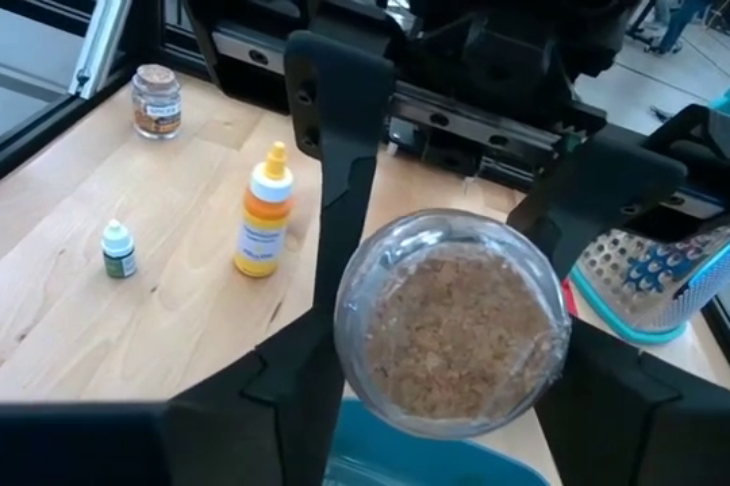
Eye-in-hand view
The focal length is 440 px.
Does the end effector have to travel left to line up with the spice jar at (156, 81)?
yes
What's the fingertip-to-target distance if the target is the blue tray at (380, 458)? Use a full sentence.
The blue tray sits 20.2cm from the gripper's fingertips.
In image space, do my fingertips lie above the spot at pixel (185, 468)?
Yes.
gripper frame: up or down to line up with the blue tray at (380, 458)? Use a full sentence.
In the gripper frame, the vertical direction toward the blue tray at (380, 458) is down.
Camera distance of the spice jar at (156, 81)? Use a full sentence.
In this image, the depth of the spice jar at (156, 81) is roughly 39.3cm.
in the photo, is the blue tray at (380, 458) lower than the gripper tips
Yes.
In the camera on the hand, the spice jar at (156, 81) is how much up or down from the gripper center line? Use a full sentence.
In end-effector coordinates, the vertical delta from the gripper's pointing axis to the spice jar at (156, 81) is 5.1cm up.
